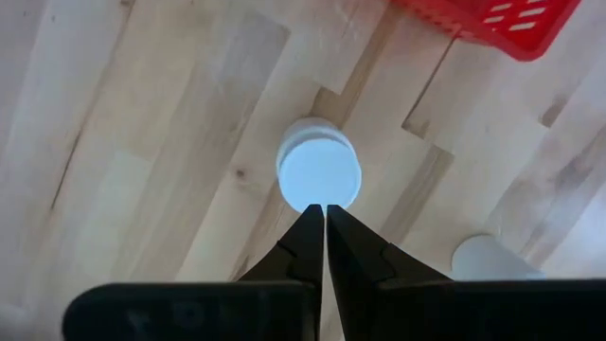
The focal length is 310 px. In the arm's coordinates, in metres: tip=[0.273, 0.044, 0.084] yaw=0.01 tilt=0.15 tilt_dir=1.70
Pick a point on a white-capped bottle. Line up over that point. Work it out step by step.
White-capped bottle: at (318, 175)
Where the gripper would land: (324, 190)
Offset right in the image ≈ -0.002 m
Offset up in the image ≈ 0.007 m
Image right, in the arm's axes = (cos(yaw), sin(yaw)) = (cos(0.01), sin(0.01)) = (1.000, 0.010)
Image up, in the arm's axes = (-sin(yaw), cos(yaw)) = (-0.010, 1.000)
Move = offset right · image right + offset up · image up = -0.002 · (1.000, 0.010) + 0.007 · (-0.010, 1.000) = (-0.002, 0.007) m
Goal = tip + move = (0.273, 0.044) + (-0.002, 0.007) = (0.271, 0.051) m
Distance to move = √((-0.002)² + 0.007²) = 0.007 m
Lined up before the move (within 0.02 m)? 0.007 < 0.02, so yes
